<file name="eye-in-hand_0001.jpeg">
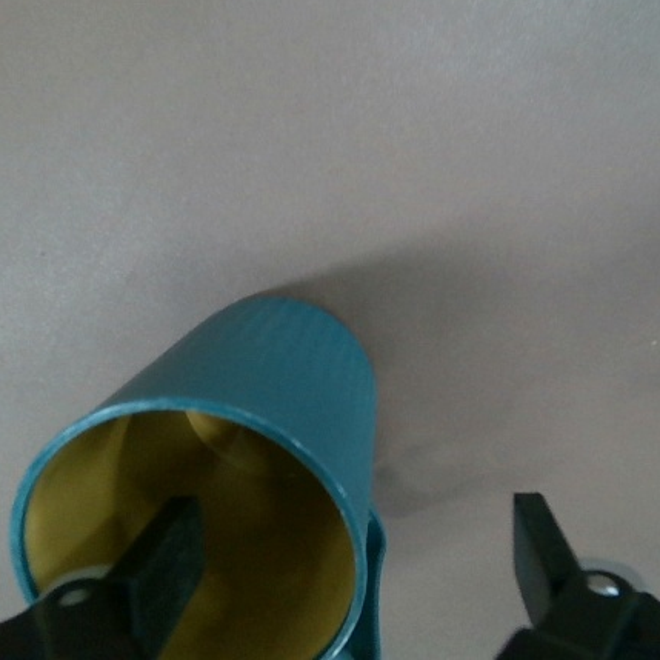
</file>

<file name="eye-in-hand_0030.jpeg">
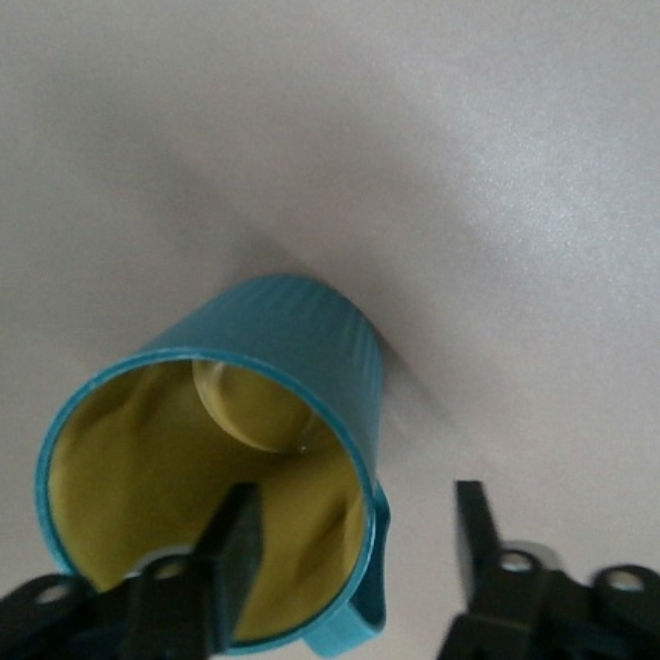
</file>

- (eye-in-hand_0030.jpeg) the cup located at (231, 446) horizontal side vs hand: left
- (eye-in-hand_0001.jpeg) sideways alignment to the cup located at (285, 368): left by 18 millimetres
